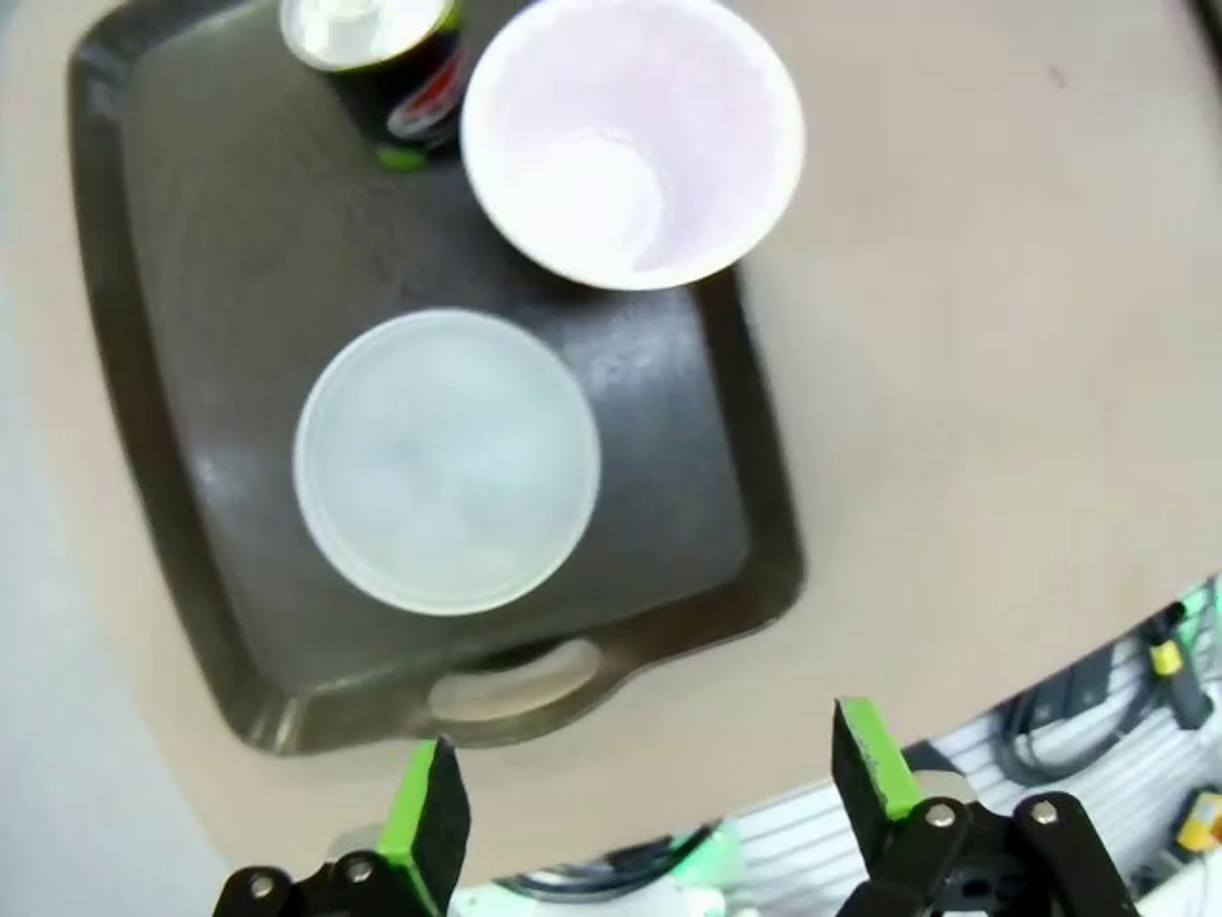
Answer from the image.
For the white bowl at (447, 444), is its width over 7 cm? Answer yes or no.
Yes.
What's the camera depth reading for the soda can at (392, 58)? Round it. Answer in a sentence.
Its depth is about 15 cm.
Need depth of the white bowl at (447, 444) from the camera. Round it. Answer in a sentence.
The depth is 29 cm.
